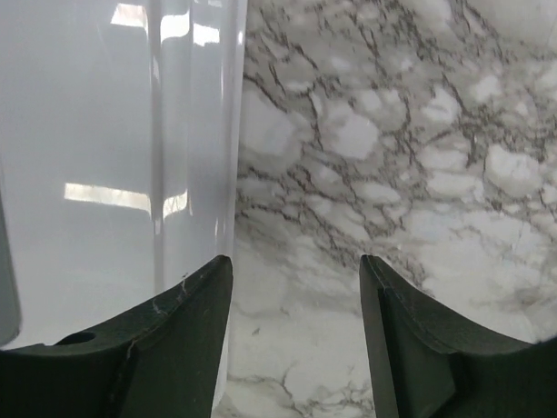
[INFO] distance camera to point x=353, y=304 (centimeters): 21.8
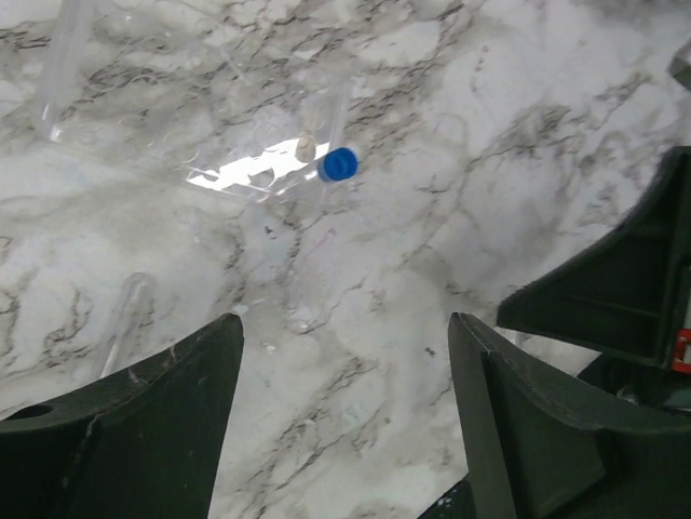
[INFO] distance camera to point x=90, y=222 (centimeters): 22.8
